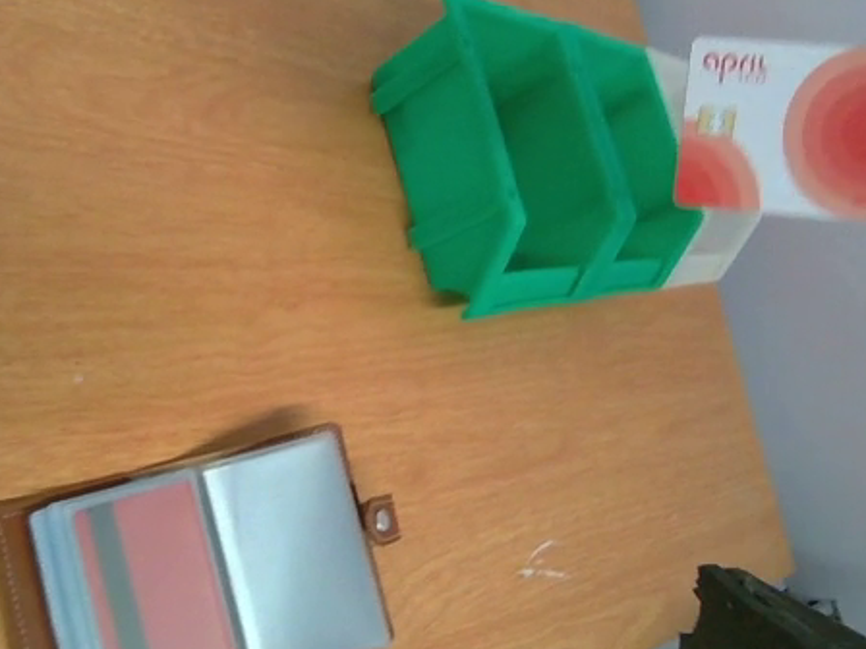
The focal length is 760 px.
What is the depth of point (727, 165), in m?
0.24
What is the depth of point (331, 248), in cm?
41.8
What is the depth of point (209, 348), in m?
0.35
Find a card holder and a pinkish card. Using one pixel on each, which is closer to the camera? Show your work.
Card holder: at (263, 505), depth ~ 32.3 cm
Pinkish card: at (797, 128), depth ~ 23.7 cm
Comparison: 23.7 < 32.3
Closer to the camera: pinkish card
